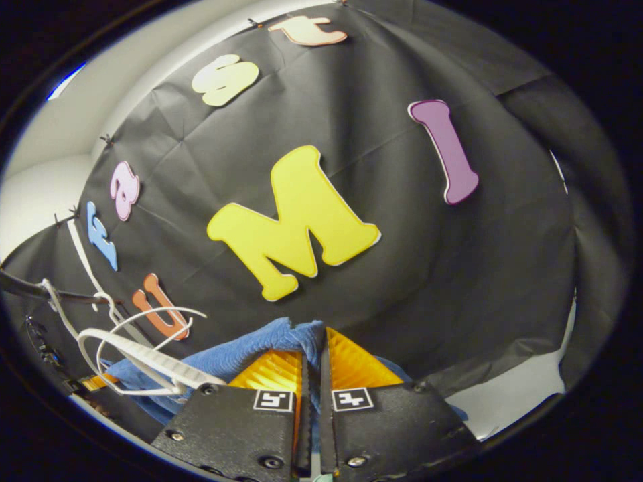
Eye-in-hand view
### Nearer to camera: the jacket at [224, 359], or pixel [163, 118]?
Should be the jacket at [224, 359].

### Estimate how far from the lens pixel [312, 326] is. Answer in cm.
It's roughly 12.1 cm from the lens.

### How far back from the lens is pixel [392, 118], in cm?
39.8 cm, roughly.

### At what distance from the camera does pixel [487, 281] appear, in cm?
Approximately 50.3 cm.

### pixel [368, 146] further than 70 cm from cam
No.

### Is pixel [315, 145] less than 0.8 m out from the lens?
Yes.

